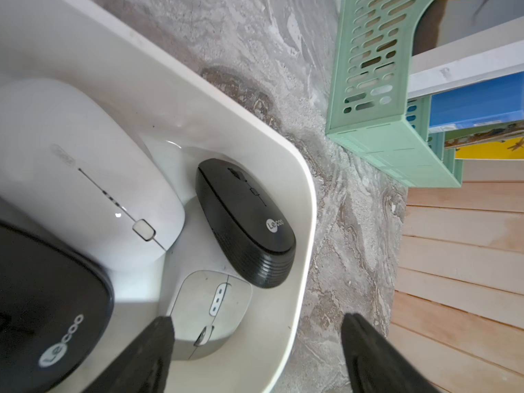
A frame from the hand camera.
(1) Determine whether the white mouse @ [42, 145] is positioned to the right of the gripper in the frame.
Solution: No.
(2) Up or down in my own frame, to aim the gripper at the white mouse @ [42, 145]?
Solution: Up.
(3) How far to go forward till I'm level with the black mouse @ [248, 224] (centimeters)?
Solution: 5.8 cm.
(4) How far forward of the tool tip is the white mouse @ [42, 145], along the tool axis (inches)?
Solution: 1.6 in.
